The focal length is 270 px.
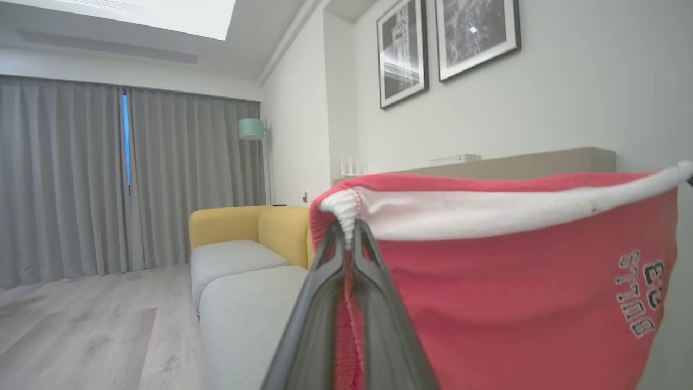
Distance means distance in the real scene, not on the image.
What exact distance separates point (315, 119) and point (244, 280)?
1.383 metres

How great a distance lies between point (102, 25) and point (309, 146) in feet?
7.031

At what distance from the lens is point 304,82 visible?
2287 mm

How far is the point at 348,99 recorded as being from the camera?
2.071 meters

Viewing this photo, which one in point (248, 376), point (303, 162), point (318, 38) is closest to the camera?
point (248, 376)

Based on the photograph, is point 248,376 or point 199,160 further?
point 199,160

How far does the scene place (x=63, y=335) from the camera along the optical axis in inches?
57.47

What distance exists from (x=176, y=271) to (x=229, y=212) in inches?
36.51

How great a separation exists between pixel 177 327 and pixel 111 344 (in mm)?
319

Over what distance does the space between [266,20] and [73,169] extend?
7.993 ft

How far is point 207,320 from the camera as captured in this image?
1.031 metres

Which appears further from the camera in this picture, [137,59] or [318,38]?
[137,59]

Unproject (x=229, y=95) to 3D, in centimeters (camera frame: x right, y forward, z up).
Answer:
(-147.7, 330.5, 142.6)

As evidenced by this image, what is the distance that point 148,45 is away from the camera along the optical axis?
8.347 feet

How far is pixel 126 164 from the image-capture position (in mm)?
2837

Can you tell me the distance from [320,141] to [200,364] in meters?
1.610

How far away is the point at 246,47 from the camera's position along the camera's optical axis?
8.911 ft

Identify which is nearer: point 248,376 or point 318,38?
point 248,376

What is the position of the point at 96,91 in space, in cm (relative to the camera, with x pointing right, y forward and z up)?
(-264.6, 265.8, 123.4)

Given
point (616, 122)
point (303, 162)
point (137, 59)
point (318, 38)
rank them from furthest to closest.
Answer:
point (137, 59) > point (303, 162) > point (318, 38) > point (616, 122)

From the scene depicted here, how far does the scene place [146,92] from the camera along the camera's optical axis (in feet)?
9.543

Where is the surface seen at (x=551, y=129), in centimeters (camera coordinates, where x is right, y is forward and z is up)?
(81.0, 102.2, 31.2)

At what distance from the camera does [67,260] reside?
255.2 cm
